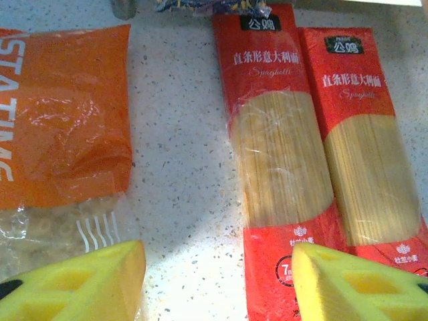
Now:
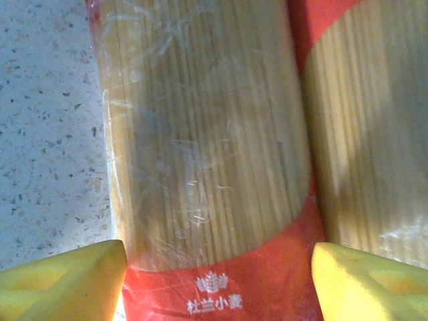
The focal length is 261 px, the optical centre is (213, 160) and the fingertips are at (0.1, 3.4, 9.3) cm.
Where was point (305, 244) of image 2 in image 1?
[335, 216]
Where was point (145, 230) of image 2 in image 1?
[268, 206]
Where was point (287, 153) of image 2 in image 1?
[324, 176]
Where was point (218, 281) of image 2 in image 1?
[302, 230]
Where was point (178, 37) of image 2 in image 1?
[279, 125]
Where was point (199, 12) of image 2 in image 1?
[287, 116]
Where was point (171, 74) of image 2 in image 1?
[276, 139]
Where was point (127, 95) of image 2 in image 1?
[255, 146]
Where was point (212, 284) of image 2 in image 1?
[300, 232]
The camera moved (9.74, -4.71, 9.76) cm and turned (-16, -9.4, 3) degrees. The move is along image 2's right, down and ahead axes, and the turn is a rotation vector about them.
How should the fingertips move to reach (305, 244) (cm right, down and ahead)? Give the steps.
In image 1: (335, 216)
Lens distortion: small
Without the rotation = (335, 216) rotated by (16, 9.4, -3) degrees = (390, 136)
Shift in y = 136 - 244 = -108 px
Pixels from centre = 136 - 160 = -24 px
Depth = (focal length · move down - pixels from centre · move ahead) / shift = (261 · (-4.71) - (-24) · 9.76) / (-108) = (-1229.31 - (-234.24)) / (-108) = -995.07 / (-108) = 9.2 cm
Right of the camera = (x - centre x) · depth / focal length = (305 - 213) · 9.2 / 261 = 3.2 cm
Down from the camera = (y - centre y) · depth / focal length = (244 - 160) · 9.2 / 261 = 3.0 cm
Offset = (right, down, depth) - fingertips = (3.2, 3.0, 9.2) - (0.1, 3.4, 9.3) = (3.1, -0.4, -0.1) cm
Would closing now pinch that exact spot? maybe
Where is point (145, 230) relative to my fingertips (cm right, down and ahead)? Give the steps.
In image 1: (268, 206)
Lens distortion: small
Without the rotation = (268, 206) rotated by (16, 9.4, -3) degrees = (315, 129)
Shift in x = 315 - 145 = 170 px
Pixels from centre = 315 - 213 = 102 px
Depth = (focal length · move right - pixels from centre · move ahead) / shift = (261 · 9.74 - 102 · 9.76) / 170 = (2542.14 - 995.52) / 170 = 1546.62 / 170 = 9.1 cm
Right of the camera = (x - centre x) · depth / focal length = (145 - 213) · 9.1 / 261 = -2.4 cm
Down from the camera = (y - centre y) · depth / focal length = (230 - 160) · 9.1 / 261 = 2.4 cm
Offset = (right, down, depth) - fingertips = (-2.4, 2.4, 9.1) - (0.1, 3.4, 9.3) = (-2.5, -1.0, -0.2) cm
Would closing now pinch that exact spot? maybe
